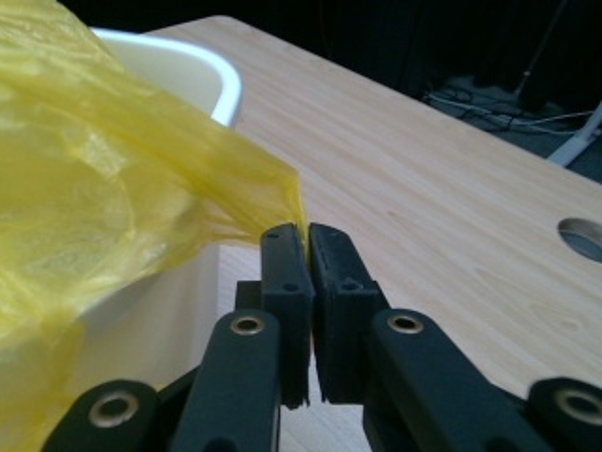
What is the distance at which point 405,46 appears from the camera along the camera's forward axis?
4.965 feet

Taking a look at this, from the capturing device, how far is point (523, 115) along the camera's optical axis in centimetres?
188.4

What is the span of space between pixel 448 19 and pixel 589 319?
1.647 meters

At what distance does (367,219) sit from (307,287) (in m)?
0.247

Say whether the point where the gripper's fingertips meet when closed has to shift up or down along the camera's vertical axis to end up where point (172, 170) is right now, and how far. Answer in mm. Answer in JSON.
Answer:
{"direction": "up", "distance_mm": 27}

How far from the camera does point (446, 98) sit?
6.274 ft

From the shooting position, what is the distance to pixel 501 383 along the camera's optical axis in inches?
9.35

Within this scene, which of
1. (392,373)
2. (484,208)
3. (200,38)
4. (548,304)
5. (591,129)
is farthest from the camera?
(591,129)

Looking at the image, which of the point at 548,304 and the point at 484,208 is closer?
the point at 548,304

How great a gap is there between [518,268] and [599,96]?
6.019 feet

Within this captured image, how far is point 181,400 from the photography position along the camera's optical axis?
0.204 ft

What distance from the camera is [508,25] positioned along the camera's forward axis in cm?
189.7

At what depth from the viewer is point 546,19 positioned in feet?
5.929

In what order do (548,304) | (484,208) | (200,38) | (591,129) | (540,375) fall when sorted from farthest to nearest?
(591,129) > (200,38) > (484,208) > (548,304) > (540,375)

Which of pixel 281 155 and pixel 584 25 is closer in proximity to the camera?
pixel 281 155

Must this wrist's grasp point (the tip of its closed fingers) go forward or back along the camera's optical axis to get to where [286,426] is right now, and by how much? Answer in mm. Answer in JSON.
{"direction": "forward", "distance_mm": 90}

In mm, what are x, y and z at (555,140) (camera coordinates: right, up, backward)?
(1036, 350, -1755)

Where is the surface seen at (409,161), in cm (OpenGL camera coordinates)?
(9.8, 5.9, -38.3)

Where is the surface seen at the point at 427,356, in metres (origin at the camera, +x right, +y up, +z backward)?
(0.019, -0.019, -0.062)

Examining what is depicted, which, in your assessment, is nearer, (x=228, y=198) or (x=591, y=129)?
(x=228, y=198)

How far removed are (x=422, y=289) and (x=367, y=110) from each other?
23.2cm

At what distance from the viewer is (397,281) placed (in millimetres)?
280

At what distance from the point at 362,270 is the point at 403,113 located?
39.2 cm

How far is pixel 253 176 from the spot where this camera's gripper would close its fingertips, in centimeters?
3.4

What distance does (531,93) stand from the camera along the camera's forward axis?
1.901 metres

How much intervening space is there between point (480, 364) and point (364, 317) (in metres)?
0.201

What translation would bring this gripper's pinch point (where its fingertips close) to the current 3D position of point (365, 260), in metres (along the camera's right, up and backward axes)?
(0.045, -0.016, -0.176)
